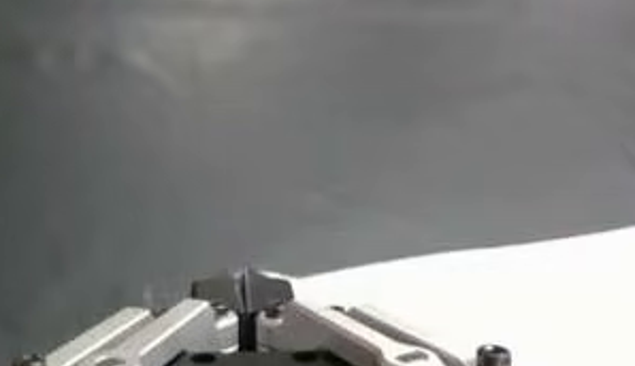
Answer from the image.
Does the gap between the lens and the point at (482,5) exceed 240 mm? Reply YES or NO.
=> YES
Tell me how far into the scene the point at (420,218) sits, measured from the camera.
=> about 296 mm
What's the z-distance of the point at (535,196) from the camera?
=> about 325 mm
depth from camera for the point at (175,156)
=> about 284 mm
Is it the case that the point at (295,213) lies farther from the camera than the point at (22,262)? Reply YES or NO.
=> YES
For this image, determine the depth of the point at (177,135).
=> about 292 mm
